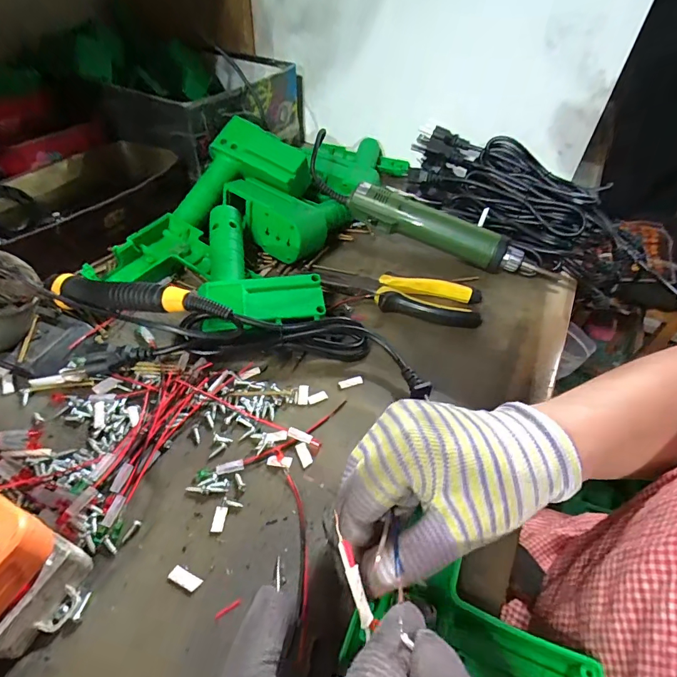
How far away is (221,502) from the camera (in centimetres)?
27.2

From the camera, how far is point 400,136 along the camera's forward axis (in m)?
0.739

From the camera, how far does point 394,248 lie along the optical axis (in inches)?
19.35

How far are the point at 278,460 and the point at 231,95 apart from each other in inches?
17.42

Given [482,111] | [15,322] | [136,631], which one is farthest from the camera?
[482,111]

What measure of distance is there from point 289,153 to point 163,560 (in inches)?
15.93

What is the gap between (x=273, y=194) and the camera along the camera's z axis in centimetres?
44.6

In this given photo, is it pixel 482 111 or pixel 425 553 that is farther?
pixel 482 111

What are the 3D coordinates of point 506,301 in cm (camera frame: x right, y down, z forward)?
(17.6, -3.8, 42.9)

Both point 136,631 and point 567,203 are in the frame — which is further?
point 567,203

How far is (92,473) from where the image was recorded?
275 mm

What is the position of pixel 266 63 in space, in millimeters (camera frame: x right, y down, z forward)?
(-107, -410, 610)

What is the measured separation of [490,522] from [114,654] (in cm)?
20.7

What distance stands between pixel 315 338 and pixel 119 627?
0.768 feet

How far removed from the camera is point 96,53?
52.3 cm

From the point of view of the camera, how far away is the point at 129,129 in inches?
21.15

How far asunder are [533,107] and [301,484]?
0.687 metres

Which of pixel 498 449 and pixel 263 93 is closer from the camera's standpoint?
pixel 498 449

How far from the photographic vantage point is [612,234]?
1.634ft

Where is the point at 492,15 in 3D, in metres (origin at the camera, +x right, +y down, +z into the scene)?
(0.134, -0.280, 0.355)

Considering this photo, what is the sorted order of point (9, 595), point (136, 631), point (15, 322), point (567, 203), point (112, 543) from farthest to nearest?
1. point (567, 203)
2. point (15, 322)
3. point (112, 543)
4. point (136, 631)
5. point (9, 595)

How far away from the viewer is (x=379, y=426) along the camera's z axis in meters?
0.223

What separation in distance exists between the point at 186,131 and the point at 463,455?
0.475m
